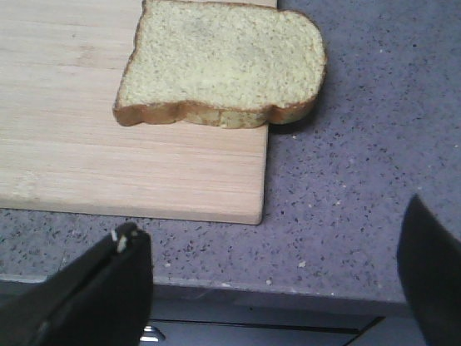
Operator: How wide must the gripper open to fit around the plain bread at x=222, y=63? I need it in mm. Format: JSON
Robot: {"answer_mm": 139}
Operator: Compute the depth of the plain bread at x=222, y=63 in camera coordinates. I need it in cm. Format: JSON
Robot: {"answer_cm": 29.3}
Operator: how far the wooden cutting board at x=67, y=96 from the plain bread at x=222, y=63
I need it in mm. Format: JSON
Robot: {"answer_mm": 112}
